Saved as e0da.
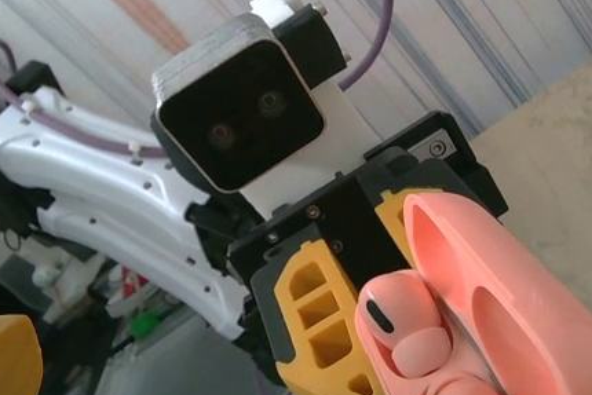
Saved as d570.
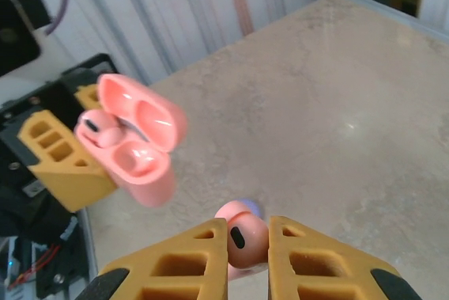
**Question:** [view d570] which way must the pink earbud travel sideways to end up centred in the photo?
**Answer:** right

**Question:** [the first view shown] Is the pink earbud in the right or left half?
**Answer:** right

